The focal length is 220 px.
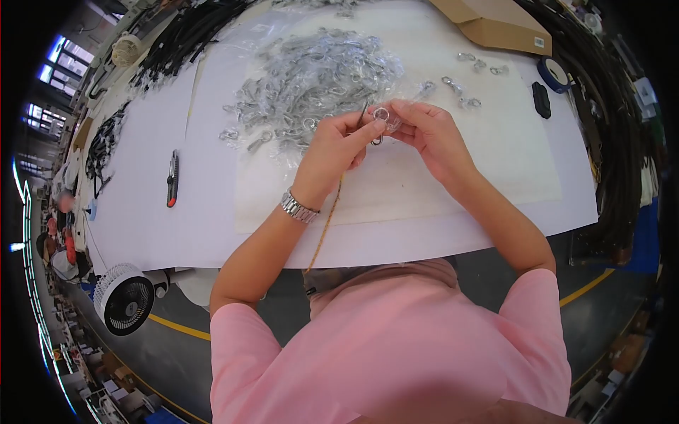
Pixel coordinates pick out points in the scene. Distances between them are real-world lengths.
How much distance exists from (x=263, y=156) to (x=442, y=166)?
1.044 ft

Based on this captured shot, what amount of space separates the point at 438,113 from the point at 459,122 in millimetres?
133

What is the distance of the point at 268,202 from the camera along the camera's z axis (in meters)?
0.377

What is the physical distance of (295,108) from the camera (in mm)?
360

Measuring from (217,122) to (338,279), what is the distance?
481mm

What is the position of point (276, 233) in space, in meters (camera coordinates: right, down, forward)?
(-0.095, 0.029, 0.294)

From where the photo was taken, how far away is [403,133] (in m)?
0.331

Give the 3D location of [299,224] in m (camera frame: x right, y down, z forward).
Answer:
(-0.064, 0.017, 0.305)

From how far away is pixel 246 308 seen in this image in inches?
11.65

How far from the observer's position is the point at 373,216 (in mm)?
354

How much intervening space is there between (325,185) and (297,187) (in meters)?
0.036

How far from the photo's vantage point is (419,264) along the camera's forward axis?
47.5 centimetres

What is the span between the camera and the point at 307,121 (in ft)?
1.183

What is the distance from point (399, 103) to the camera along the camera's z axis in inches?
10.51

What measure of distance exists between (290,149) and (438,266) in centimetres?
43.1

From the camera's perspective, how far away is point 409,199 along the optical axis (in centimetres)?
34.8

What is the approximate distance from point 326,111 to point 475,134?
28.5cm

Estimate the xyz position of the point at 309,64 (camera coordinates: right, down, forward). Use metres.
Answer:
(-0.065, -0.276, 0.331)
